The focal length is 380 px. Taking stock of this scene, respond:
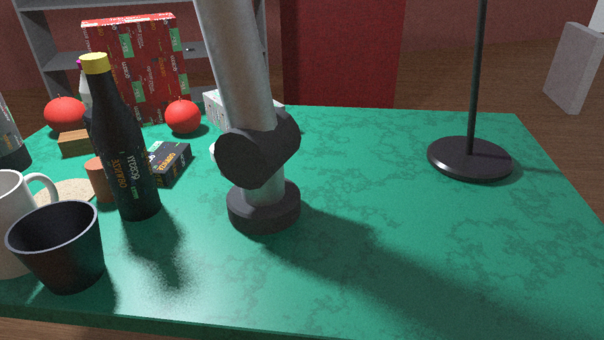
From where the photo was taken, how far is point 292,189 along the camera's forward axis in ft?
1.810

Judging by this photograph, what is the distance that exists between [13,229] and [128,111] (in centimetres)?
18.4

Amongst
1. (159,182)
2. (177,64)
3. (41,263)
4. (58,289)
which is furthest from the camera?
(177,64)

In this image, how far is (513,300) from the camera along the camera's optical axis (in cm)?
42.6

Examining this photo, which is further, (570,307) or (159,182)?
(159,182)

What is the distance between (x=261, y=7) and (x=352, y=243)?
4.442 feet

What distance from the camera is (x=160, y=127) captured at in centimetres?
80.9

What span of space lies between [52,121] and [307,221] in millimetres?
562

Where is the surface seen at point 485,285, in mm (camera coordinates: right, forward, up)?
(215, 445, -135)

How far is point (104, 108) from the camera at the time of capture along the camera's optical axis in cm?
46.7

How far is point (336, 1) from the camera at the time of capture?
1.995 m

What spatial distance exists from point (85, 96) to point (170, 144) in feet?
0.537

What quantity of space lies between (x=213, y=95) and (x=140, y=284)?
446 mm

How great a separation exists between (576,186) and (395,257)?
189.3 centimetres

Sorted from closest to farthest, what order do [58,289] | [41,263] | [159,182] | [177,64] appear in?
[41,263]
[58,289]
[159,182]
[177,64]

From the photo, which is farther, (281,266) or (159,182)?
(159,182)

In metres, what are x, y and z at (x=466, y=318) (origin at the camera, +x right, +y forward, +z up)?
(0.177, 0.408, -0.159)

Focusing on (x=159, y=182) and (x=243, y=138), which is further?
(x=159, y=182)

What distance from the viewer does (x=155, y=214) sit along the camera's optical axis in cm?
56.2

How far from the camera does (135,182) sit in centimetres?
51.9

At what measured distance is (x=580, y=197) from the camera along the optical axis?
58.1cm

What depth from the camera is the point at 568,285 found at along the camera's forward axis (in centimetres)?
44.2

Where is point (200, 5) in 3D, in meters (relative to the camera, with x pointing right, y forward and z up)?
(-0.107, 0.399, 0.173)
